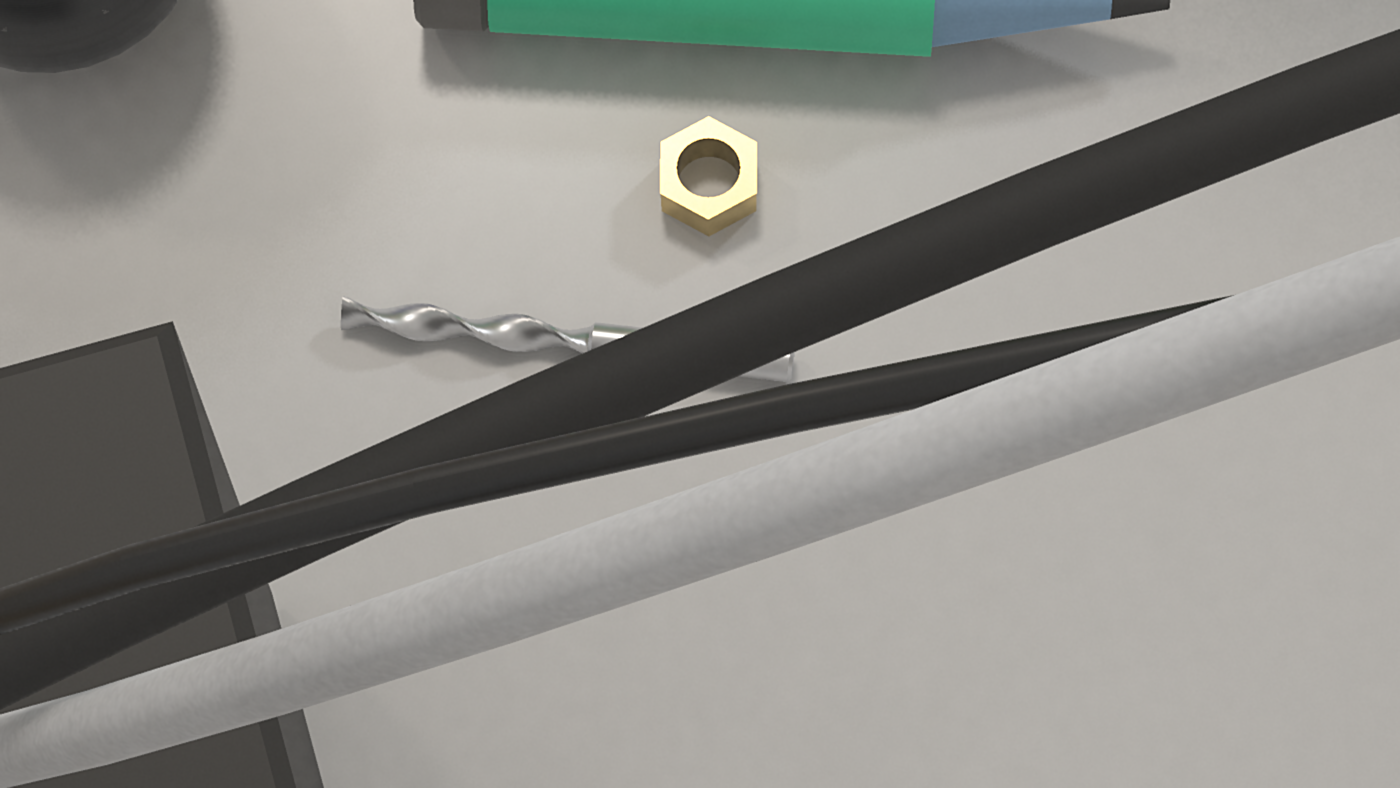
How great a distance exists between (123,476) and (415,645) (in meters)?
0.159

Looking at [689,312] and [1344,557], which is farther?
[1344,557]

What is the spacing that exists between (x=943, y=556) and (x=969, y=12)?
0.073 metres

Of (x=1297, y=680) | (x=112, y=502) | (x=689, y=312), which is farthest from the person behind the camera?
(x=1297, y=680)

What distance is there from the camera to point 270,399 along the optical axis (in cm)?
59.5

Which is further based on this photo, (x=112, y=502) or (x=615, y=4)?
(x=615, y=4)

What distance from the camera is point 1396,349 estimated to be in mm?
595

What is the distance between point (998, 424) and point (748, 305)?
0.423ft

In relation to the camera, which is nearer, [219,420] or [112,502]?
[112,502]

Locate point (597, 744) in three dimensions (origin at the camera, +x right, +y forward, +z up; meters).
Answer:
(-0.013, 0.579, -0.045)

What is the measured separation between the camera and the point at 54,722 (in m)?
0.366

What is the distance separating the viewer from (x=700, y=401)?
594 mm

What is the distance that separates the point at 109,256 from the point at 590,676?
8.8cm

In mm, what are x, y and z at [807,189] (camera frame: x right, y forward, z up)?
(15, 604, 28)

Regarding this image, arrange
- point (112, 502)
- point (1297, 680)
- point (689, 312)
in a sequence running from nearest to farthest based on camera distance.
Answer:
point (689, 312) < point (112, 502) < point (1297, 680)

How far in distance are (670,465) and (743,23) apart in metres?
0.060

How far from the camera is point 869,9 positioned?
23.45 inches

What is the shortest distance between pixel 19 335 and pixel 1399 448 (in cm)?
18.5

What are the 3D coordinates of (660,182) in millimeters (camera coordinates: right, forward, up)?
(-5, 605, 29)

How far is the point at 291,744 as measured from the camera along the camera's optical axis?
0.492m

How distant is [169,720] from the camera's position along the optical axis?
13.79 inches

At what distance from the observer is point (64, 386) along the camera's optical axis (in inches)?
18.96

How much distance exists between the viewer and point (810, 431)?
1.944 feet
